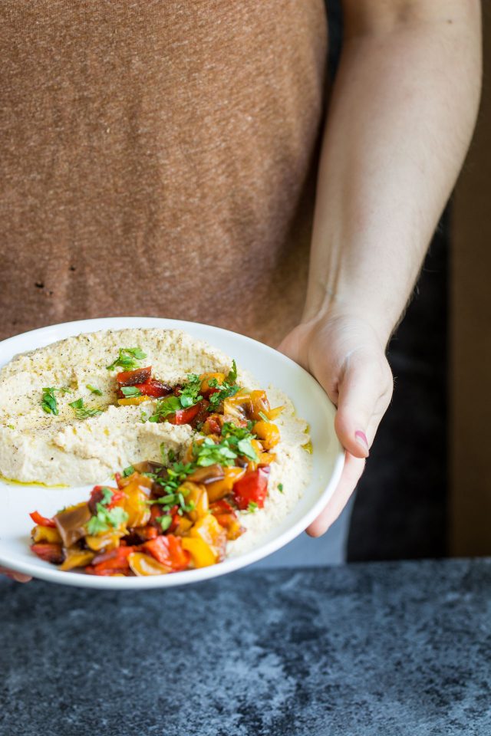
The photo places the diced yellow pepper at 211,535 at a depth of 788mm.
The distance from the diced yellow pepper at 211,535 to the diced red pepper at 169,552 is 32mm.
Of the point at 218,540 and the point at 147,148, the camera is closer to the point at 218,540.
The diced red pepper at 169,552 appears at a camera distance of 775mm.
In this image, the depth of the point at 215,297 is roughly 1093mm.
